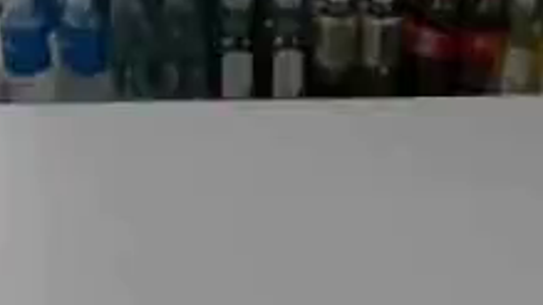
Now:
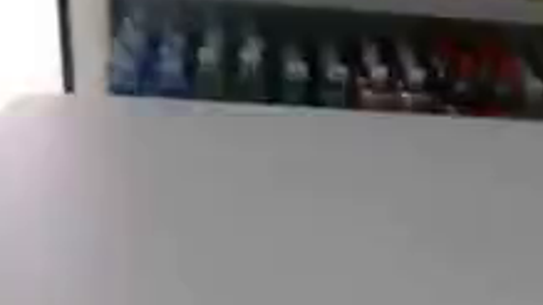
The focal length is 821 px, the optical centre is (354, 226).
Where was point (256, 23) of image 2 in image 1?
out of view
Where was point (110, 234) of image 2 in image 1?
out of view
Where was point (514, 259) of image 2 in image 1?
out of view
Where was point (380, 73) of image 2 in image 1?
out of view
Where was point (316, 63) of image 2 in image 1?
out of view
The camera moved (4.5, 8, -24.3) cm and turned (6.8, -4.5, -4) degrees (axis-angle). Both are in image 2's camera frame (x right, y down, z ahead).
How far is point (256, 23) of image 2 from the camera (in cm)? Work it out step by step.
In image 1: out of view, so can't triangulate
Depth by eye ≈ 158.5 cm
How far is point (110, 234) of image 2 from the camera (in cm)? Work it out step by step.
In image 1: out of view, so can't triangulate
Depth by eye ≈ 47.7 cm
